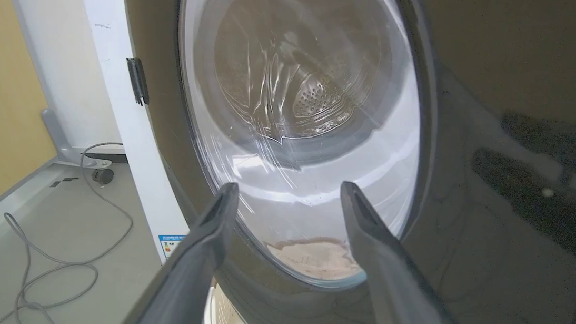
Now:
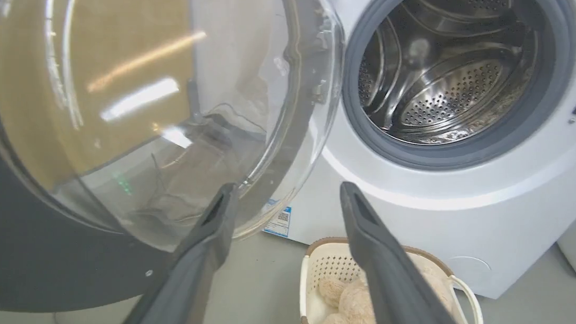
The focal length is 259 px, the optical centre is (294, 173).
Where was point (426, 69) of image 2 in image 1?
[299, 64]
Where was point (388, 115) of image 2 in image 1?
[280, 110]
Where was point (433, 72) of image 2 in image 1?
[308, 63]
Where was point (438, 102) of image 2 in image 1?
[319, 91]
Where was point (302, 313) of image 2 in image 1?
out of view
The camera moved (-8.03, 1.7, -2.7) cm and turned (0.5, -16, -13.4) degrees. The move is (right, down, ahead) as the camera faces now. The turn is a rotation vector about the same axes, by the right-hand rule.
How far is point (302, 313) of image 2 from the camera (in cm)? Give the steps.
Match in image 1: out of view, so can't triangulate
Depth ≈ 39.8 cm
